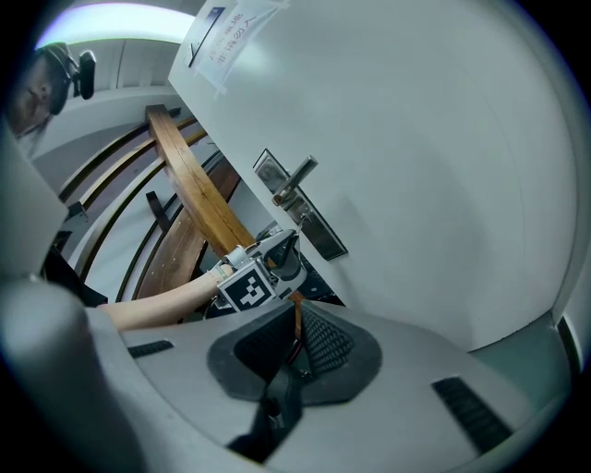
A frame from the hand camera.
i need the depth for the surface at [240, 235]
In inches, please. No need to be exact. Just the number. 26
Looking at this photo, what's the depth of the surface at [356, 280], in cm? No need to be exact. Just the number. 37
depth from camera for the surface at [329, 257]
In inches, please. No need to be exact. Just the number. 15
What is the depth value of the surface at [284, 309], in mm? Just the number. 92
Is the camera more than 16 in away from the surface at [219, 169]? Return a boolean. true
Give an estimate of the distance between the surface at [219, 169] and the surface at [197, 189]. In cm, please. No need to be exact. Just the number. 43
